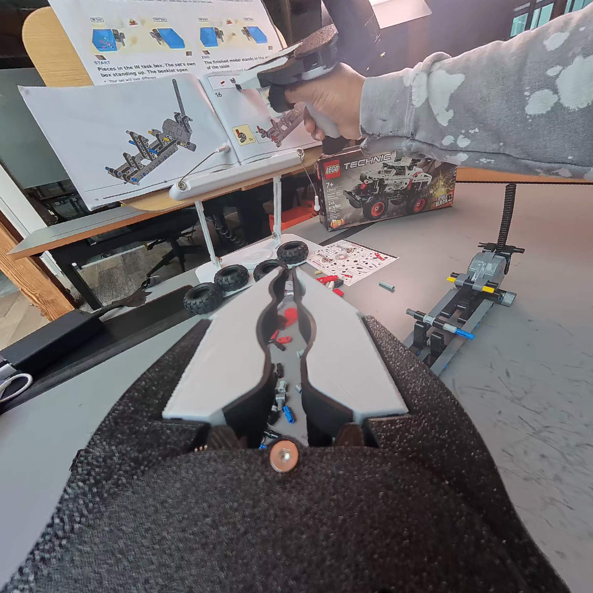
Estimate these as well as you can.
How far apart, point to point, are pixel <19, 115> and pixel <375, 370>? [m] Leave out the unit.
3.915
Please verify whether the lens is less than 5 metres from pixel <19, 115>.
Yes
Report the point-to-point distance between pixel <562, 109> and pixel <489, 139>. [m] Leave out the unit.
0.051
